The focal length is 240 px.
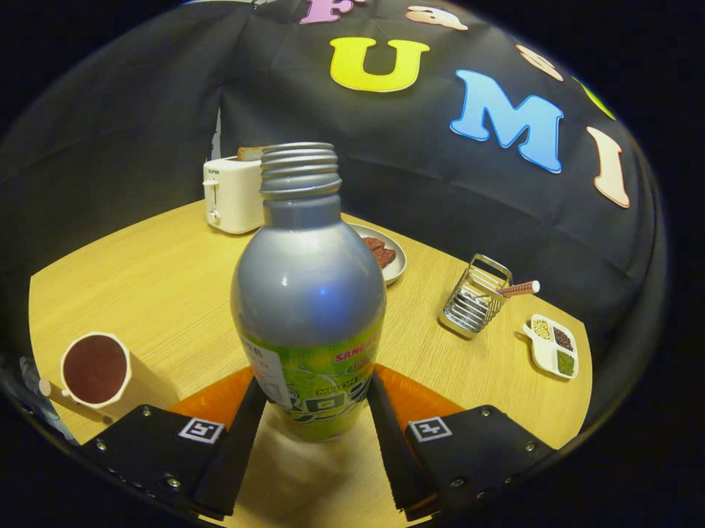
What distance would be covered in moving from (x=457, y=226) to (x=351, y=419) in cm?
59.4

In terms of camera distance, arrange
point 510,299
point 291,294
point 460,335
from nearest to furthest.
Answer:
point 291,294
point 460,335
point 510,299

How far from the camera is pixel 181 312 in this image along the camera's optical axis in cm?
25.9

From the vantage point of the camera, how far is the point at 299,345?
0.239 ft

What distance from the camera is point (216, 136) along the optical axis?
816mm

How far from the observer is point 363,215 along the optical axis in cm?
71.8

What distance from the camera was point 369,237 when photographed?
47.4 centimetres

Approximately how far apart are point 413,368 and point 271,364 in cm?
21.4

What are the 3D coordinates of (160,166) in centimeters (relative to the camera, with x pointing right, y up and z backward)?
(-69.9, 44.5, -61.7)

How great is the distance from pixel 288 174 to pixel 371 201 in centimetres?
64.8

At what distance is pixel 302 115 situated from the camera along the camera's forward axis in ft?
2.106

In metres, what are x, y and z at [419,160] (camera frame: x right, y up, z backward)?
(0.186, 0.311, -0.568)

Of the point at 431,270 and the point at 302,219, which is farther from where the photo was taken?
the point at 431,270

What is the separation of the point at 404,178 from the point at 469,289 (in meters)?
0.431

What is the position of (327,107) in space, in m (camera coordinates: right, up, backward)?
(-0.056, 0.564, -0.597)

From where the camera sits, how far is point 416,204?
62.8 centimetres

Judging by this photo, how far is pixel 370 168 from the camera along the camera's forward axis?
25.29 inches

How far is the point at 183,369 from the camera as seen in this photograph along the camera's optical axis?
0.189 meters

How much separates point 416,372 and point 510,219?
1.646 ft

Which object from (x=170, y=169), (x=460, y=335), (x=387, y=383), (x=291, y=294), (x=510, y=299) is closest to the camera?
(x=291, y=294)

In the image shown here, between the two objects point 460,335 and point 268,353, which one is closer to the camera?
point 268,353

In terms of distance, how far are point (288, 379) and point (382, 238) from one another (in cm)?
41.1

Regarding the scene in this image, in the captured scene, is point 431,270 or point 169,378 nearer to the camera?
point 169,378
